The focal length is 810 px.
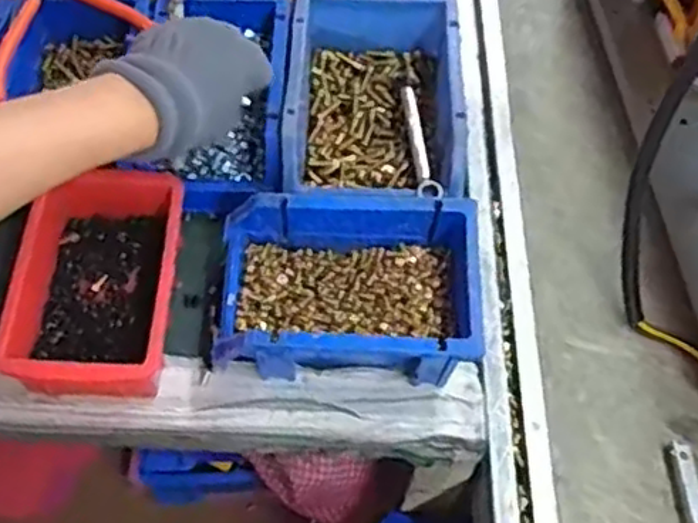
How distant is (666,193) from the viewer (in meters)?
0.62

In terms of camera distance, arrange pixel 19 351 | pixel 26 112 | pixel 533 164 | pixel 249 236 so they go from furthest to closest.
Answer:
1. pixel 533 164
2. pixel 249 236
3. pixel 19 351
4. pixel 26 112

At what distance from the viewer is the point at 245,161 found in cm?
58.9

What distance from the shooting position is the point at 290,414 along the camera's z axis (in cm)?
50.9

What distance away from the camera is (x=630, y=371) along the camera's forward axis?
1.854 ft

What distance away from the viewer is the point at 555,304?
0.59 metres

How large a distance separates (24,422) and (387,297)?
0.24 metres

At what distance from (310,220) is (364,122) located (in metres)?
0.11

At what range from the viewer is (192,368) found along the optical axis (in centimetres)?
52.5

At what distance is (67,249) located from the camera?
55.0 cm

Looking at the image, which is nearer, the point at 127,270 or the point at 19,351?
the point at 19,351

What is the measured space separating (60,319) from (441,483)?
282mm

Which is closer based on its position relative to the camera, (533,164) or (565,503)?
(565,503)

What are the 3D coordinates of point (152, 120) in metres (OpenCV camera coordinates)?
(-0.113, -0.081, 0.458)

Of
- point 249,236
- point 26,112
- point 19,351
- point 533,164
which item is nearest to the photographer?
point 26,112

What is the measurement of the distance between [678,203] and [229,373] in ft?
1.17

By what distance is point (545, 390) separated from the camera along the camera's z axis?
56.0 centimetres

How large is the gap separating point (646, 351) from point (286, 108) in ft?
0.97

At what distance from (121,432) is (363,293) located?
178 millimetres

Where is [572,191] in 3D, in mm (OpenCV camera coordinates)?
(171, -54, 630)

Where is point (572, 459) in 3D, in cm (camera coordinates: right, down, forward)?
(14.3, 12.7, 53.8)

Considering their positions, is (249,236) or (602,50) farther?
(602,50)

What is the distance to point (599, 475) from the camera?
533 mm
